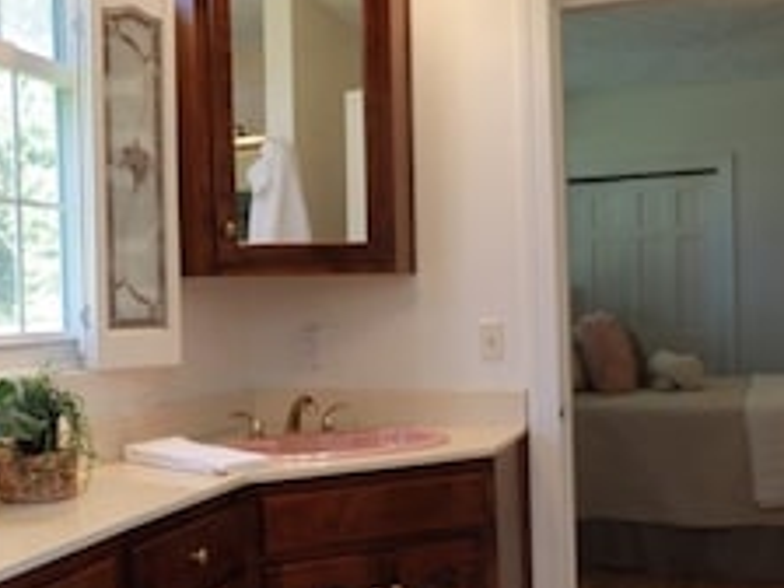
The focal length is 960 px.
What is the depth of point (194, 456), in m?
2.090
